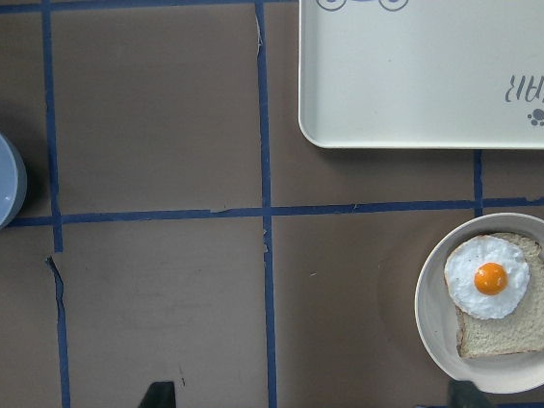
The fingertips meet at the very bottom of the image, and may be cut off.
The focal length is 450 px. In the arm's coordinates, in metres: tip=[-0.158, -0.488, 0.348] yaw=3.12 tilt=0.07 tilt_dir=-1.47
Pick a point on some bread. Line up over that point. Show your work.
Bread: at (528, 329)
Spot straight below the gripper: (287, 270)
Gap right in the image: about 0.267 m
Gap up in the image: about -0.067 m
Image right, in the arm's axes = (cos(yaw), sin(yaw)) = (cos(3.12), sin(3.12)) = (-1.000, 0.022)
Image up, in the arm's axes = (-sin(yaw), cos(yaw)) = (-0.022, -1.000)
Move = gap right * image right + gap up * image up = 0.267 * (-1.000, 0.022) + (-0.067) * (-0.022, -1.000) = (-0.266, 0.073) m
New position = tip + move = (-0.158, -0.488) + (-0.266, 0.073) = (-0.424, -0.415) m
Distance to move = sqrt((-0.266)^2 + 0.073^2) = 0.276 m
Lined up already (within 0.02 m)? 0.276 >= 0.02, so no
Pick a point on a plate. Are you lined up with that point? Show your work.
Plate: at (517, 372)
Spot straight below the gripper: (287, 270)
Gap right in the image: about 0.260 m
Gap up in the image: about -0.118 m
Image right, in the arm's axes = (cos(yaw), sin(yaw)) = (cos(3.12), sin(3.12)) = (-1.000, 0.022)
Image up, in the arm's axes = (-sin(yaw), cos(yaw)) = (-0.022, -1.000)
Move = gap right * image right + gap up * image up = 0.260 * (-1.000, 0.022) + (-0.118) * (-0.022, -1.000) = (-0.257, 0.124) m
New position = tip + move = (-0.158, -0.488) + (-0.257, 0.124) = (-0.415, -0.364) m
Distance to move = sqrt((-0.257)^2 + 0.124^2) = 0.285 m
Lined up (within 0.02 m)? 0.285 >= 0.02, so no
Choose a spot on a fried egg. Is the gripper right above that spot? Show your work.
Fried egg: at (485, 269)
Spot straight below the gripper: (287, 270)
Gap right in the image: about 0.213 m
Gap up in the image: about 0.003 m
Image right, in the arm's axes = (cos(yaw), sin(yaw)) = (cos(3.12), sin(3.12)) = (-1.000, 0.022)
Image up, in the arm's axes = (-sin(yaw), cos(yaw)) = (-0.022, -1.000)
Move = gap right * image right + gap up * image up = 0.213 * (-1.000, 0.022) + 0.003 * (-0.022, -1.000) = (-0.213, 0.002) m
New position = tip + move = (-0.158, -0.488) + (-0.213, 0.002) = (-0.371, -0.486) m
Distance to move = sqrt((-0.213)^2 + 0.002^2) = 0.213 m
Lined up (within 0.02 m)? 0.213 >= 0.02, so no
